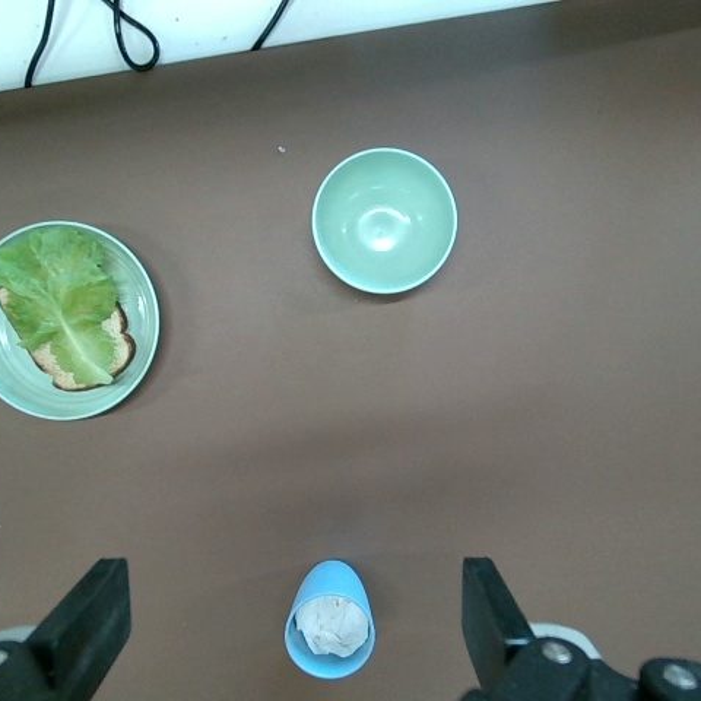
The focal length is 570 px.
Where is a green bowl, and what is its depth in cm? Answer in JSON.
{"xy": [384, 215], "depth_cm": 56.4}
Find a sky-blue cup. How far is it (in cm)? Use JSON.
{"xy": [330, 577], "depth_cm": 53.8}
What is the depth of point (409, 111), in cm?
57.5
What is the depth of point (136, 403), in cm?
59.0
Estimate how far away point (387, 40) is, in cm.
57.3
